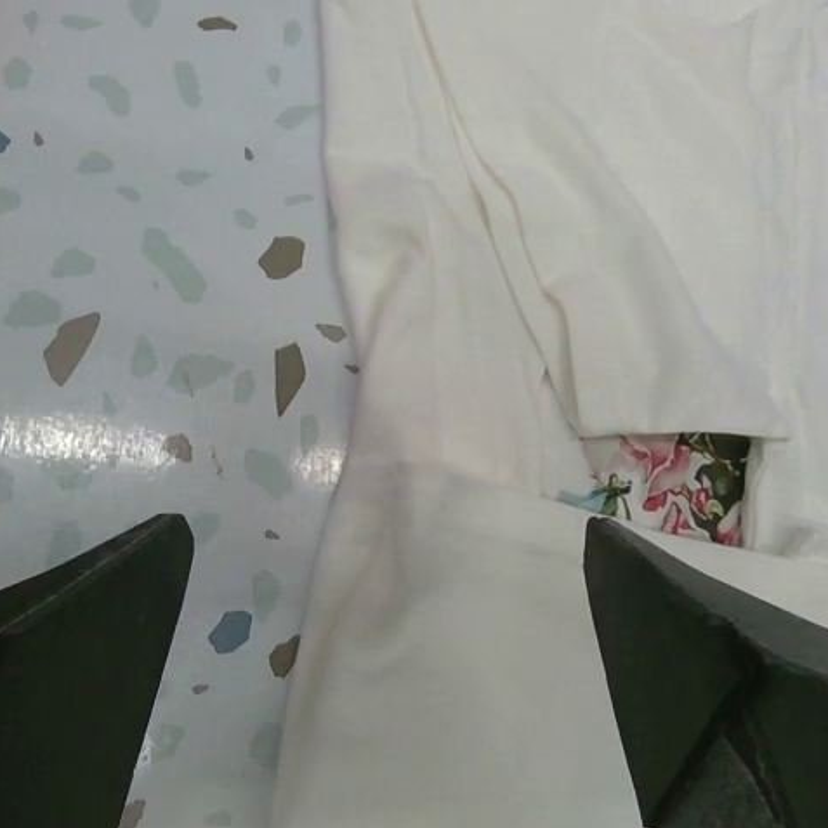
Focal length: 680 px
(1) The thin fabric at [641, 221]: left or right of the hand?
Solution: right
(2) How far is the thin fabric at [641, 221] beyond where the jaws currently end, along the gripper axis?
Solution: 17.5 centimeters
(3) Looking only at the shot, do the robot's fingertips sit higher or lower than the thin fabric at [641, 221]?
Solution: lower
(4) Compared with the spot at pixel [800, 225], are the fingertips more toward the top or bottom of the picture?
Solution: bottom
